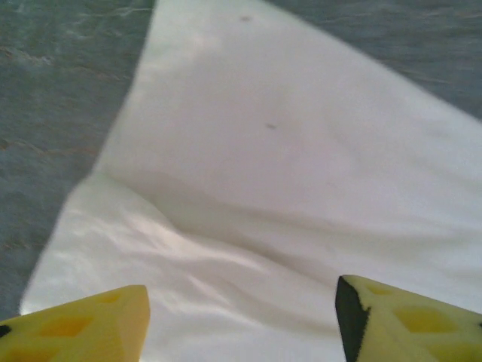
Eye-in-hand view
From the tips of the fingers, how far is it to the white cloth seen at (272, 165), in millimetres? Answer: 74 millimetres
